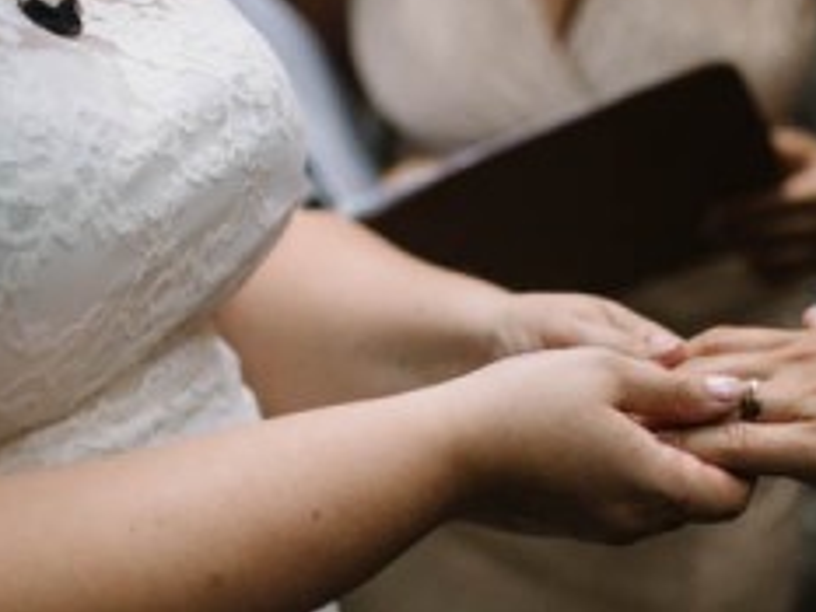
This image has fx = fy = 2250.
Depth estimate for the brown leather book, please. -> That's 1.48 m.
